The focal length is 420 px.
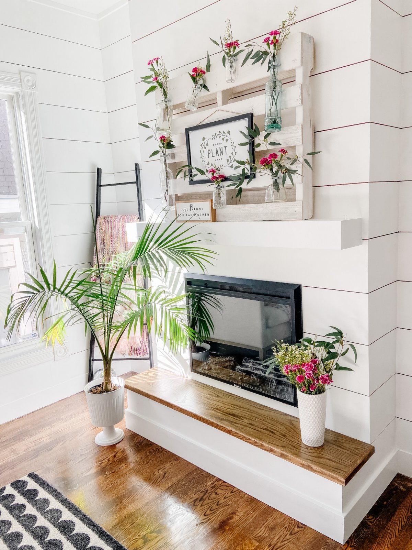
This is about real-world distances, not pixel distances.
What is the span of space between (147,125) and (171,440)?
68.2 inches

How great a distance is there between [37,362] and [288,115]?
222cm

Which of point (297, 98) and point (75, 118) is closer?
point (297, 98)

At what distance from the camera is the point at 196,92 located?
78.5 inches

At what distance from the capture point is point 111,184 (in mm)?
3051

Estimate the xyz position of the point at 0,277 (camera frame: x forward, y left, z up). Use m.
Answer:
(2.66, 1.31, -0.02)

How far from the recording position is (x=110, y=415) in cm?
235

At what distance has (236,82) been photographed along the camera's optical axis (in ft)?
6.10

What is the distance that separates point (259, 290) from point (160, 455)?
108 centimetres

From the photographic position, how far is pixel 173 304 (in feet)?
7.88

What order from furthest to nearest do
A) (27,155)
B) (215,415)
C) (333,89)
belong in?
(27,155) > (215,415) > (333,89)

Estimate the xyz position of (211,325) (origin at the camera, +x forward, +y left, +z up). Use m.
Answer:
(2.35, -0.03, -0.28)

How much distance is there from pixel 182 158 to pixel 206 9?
0.70m

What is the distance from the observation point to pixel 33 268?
9.24 ft

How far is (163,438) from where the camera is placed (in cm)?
233

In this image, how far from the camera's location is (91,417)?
236 centimetres

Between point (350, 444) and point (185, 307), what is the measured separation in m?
1.10

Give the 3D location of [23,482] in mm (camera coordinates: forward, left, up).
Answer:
(2117, 924, -1051)

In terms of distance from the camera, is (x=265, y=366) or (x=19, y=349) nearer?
(x=265, y=366)

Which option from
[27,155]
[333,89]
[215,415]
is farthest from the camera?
[27,155]

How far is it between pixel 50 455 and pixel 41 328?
2.84ft

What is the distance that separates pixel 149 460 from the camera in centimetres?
224

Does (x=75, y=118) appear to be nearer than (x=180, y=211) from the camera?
No
